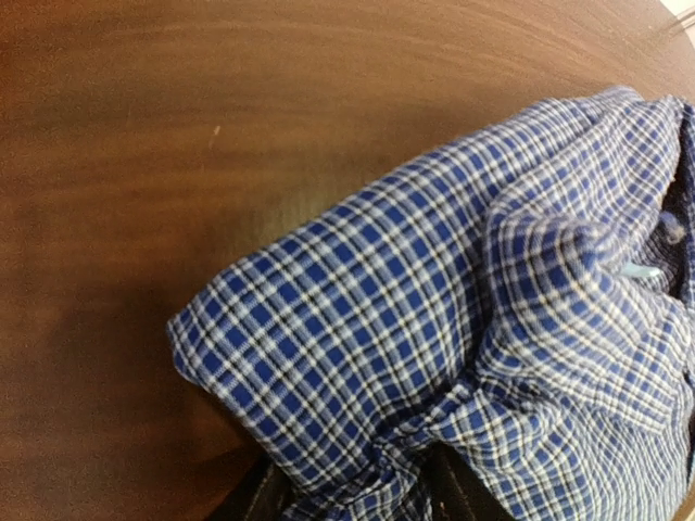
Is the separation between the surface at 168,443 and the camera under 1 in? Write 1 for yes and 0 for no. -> 0
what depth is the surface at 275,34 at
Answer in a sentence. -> The surface at 275,34 lies at roughly 4.3 in from the camera.
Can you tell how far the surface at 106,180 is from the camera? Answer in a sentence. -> The distance from the camera to the surface at 106,180 comes out to 3.4 in.
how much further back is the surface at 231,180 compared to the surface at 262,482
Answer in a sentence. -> Relative to the surface at 262,482, the surface at 231,180 is further back by 1.2 in.
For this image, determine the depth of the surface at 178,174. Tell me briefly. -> The surface at 178,174 sits 3.7 in from the camera.
